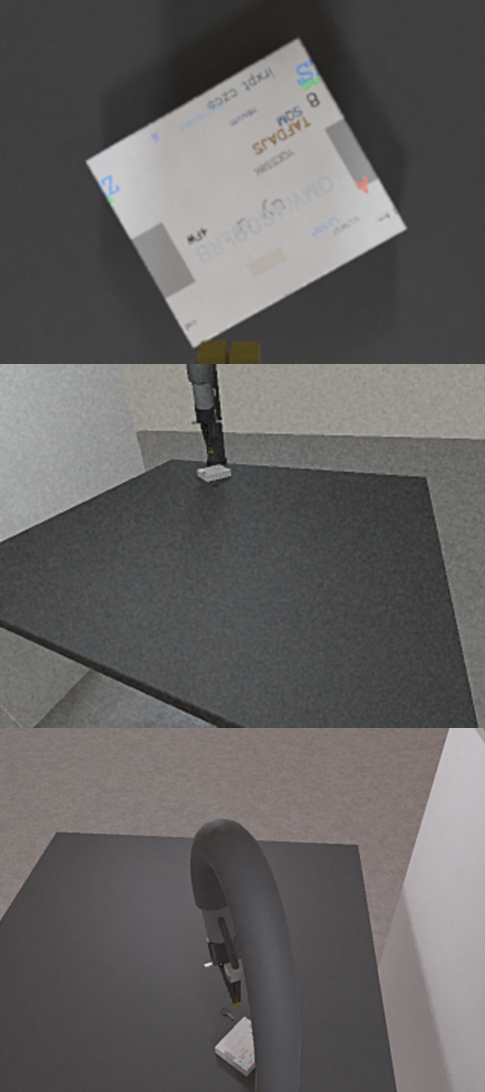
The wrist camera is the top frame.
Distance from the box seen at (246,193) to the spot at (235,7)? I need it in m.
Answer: 0.086 m
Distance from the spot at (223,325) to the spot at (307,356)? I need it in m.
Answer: 0.047 m
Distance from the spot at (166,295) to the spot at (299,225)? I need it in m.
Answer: 0.062 m
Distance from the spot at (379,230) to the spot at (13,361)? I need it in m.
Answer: 0.176 m
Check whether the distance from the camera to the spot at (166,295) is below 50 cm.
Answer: yes
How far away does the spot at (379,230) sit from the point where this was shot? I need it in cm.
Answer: 24.4 cm
